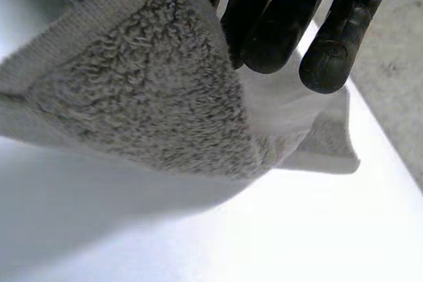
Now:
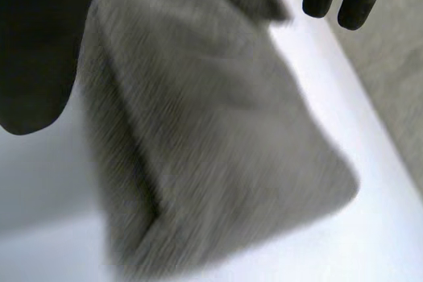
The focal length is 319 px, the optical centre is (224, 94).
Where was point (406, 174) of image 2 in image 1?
[356, 91]
